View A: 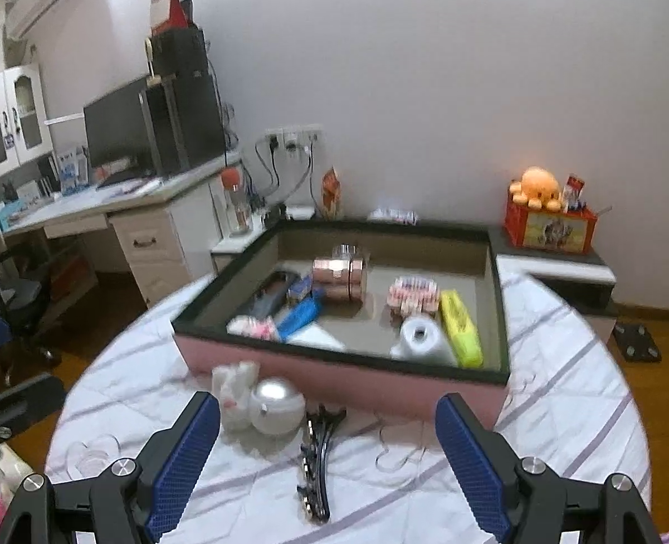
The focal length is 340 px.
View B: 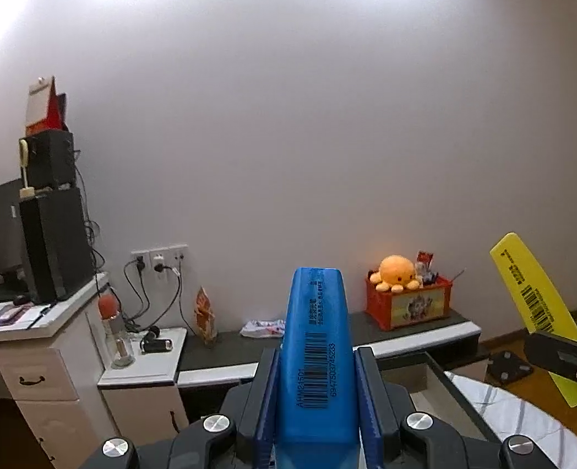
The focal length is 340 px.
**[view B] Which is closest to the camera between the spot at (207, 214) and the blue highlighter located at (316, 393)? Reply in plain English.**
When the spot at (207, 214) and the blue highlighter located at (316, 393) are compared by distance to the camera, the closer is the blue highlighter located at (316, 393).

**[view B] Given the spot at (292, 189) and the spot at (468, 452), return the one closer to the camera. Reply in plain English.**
Of the spot at (292, 189) and the spot at (468, 452), the lower depth value goes to the spot at (468, 452).

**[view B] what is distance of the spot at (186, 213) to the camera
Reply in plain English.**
As far as I can tell, the spot at (186, 213) is 127.5cm from the camera.

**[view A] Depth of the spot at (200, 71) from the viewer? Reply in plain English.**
The spot at (200, 71) is at a depth of 109.2cm.

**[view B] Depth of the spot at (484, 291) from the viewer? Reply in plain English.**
Relative to the camera, the spot at (484, 291) sits at a depth of 155.0cm.

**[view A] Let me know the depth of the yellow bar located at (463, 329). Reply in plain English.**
The range from the camera to the yellow bar located at (463, 329) is 28.8cm.

